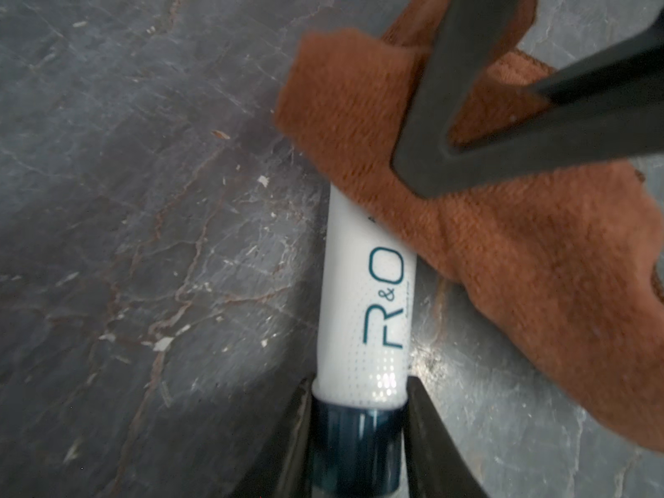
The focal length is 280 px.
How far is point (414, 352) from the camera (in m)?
0.113
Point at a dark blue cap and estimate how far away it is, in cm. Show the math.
Location: (355, 434)
Opposite edges: (312, 445), (401, 451)
Size in pixels = sqrt((401 - 312)^2 + (451 - 445)^2) = 89 px
Real size ≈ 2.4 cm
Distance from the camera = focal length * real size / size in pixels = 280 * 2.4 / 89 = 7.6 cm
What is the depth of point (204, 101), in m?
0.117
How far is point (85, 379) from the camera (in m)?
0.084
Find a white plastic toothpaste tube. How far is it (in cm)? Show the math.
Location: (369, 263)
Opposite edges: (318, 338), (409, 347)
Size in pixels = sqrt((409 - 318)^2 + (347 - 338)^2) = 91 px
Real size ≈ 2.8 cm
Distance from the camera = focal length * real size / size in pixels = 280 * 2.8 / 91 = 8.6 cm
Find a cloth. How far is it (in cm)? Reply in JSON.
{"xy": [549, 244], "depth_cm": 7.5}
